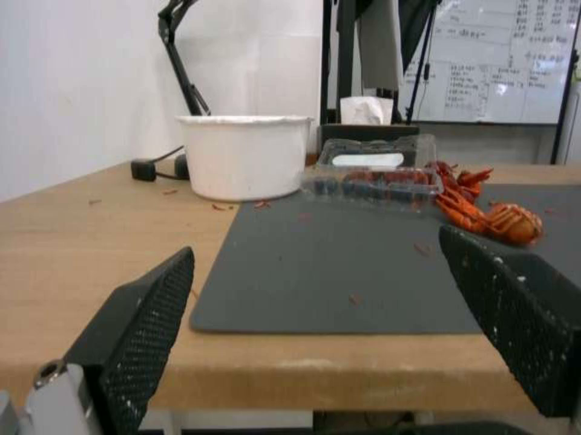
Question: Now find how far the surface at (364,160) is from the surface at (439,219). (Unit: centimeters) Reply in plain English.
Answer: Straight-line distance, the surface at (439,219) to the surface at (364,160): 18.8 cm.

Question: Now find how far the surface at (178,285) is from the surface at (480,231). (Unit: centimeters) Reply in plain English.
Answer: Straight-line distance, the surface at (480,231) to the surface at (178,285): 34.5 cm.

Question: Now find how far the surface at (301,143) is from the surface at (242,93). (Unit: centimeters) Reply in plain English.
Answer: Straight-line distance, the surface at (242,93) to the surface at (301,143): 36.8 cm.

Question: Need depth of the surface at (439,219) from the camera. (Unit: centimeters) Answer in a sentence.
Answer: Along the camera's viewing axis, the surface at (439,219) is 38.5 cm out.

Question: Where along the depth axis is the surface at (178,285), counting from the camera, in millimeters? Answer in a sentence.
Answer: Measured from the camera, the surface at (178,285) is 107 mm away.

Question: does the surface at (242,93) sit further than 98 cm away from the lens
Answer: Nope.

